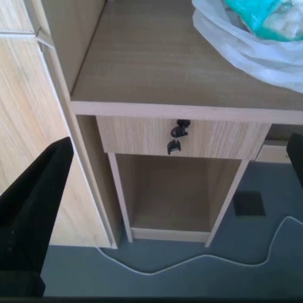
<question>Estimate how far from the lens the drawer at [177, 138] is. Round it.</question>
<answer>About 49 cm</answer>
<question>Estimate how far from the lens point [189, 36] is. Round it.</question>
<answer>About 53 cm</answer>
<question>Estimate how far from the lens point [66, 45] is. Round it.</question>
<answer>About 40 cm</answer>
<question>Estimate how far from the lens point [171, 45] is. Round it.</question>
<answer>About 52 cm</answer>
